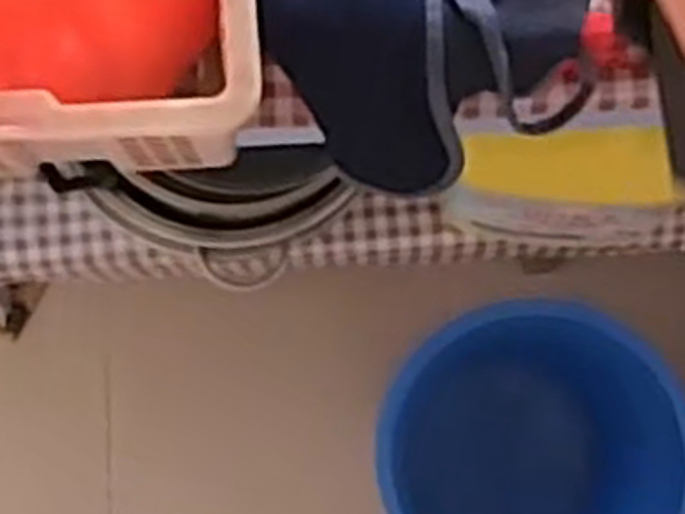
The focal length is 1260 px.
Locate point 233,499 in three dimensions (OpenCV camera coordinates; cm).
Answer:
(-12.9, 28.6, 148.5)

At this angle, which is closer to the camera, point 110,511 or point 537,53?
point 537,53

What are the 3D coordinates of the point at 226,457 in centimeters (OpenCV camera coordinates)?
(-13.8, 23.7, 148.8)

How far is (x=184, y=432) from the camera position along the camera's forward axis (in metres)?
1.479

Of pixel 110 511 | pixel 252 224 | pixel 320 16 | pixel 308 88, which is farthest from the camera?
pixel 110 511

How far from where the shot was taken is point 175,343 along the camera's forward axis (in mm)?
1480

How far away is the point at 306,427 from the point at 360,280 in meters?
0.188

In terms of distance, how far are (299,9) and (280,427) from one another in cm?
95.5

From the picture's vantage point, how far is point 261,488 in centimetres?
149.5

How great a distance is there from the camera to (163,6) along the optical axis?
632 mm

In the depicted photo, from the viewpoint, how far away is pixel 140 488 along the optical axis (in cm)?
146.0

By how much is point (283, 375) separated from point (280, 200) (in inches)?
20.48

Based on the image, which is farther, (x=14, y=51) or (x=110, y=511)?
(x=110, y=511)

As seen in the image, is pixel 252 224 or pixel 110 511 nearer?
pixel 252 224

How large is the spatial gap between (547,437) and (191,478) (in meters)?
0.417

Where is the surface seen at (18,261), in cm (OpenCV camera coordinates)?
(-30.6, 0.4, 118.1)

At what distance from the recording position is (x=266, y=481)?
4.912 ft

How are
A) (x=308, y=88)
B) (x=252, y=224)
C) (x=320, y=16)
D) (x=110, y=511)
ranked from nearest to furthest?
(x=320, y=16) → (x=308, y=88) → (x=252, y=224) → (x=110, y=511)

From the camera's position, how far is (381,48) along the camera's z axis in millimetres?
612

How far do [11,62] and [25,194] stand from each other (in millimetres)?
562

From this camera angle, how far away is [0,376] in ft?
4.743

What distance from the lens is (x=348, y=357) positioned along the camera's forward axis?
152.0 cm

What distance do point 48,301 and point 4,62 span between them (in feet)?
2.881
